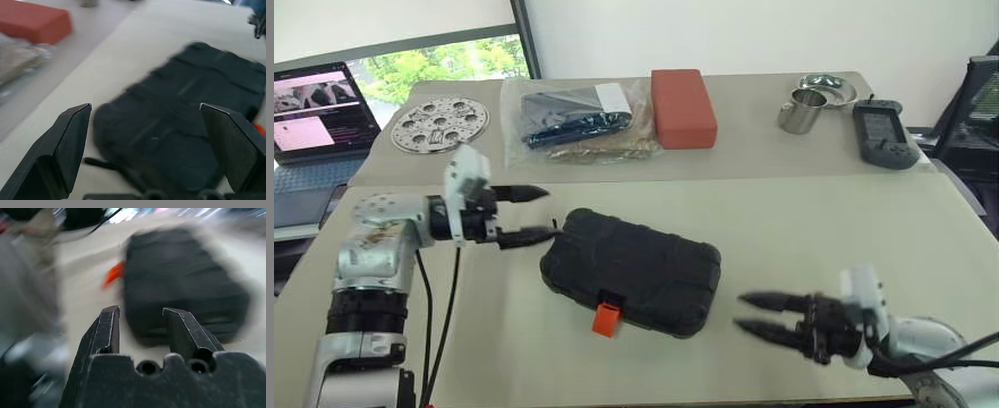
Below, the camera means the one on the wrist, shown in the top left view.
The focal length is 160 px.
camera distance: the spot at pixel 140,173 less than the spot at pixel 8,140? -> Yes.
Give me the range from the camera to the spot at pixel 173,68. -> 29.0 centimetres.
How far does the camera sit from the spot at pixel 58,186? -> 6.5 centimetres.
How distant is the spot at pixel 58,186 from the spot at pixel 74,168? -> 0.9 centimetres.
